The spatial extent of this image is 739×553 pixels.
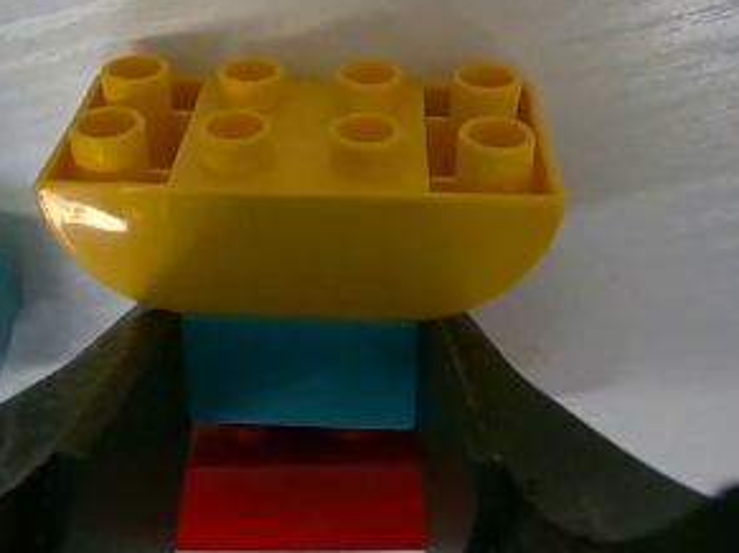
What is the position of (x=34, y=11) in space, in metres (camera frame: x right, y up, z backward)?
(-0.047, 0.037, -0.136)

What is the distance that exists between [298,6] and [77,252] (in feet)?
0.149

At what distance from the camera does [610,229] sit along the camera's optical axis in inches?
6.17

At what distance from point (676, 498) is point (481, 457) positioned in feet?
0.054

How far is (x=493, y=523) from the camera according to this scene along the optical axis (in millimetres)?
68

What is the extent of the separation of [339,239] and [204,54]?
0.128 ft

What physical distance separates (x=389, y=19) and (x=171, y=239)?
1.74 inches

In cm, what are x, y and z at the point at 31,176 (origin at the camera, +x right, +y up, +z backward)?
(-5.3, 1.6, -15.3)

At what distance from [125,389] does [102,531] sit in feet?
0.050

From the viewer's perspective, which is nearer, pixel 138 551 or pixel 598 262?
pixel 138 551

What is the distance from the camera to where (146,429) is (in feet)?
0.358

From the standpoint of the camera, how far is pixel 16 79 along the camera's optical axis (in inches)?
5.63

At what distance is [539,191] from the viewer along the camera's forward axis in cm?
12.2

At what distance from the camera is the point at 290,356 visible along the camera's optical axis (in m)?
0.135

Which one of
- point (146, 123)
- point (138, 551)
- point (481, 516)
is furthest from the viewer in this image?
point (146, 123)

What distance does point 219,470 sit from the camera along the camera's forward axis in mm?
144

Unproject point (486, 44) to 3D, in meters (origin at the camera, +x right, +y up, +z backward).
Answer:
(0.016, 0.033, -0.138)

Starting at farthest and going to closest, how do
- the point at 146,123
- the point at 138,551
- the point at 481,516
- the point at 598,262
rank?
the point at 598,262 → the point at 146,123 → the point at 138,551 → the point at 481,516

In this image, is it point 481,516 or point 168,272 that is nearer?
point 481,516

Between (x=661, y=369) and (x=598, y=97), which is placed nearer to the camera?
(x=598, y=97)

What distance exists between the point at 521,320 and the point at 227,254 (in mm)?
63

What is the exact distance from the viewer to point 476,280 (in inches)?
4.89

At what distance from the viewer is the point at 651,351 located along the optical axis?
17.1 centimetres
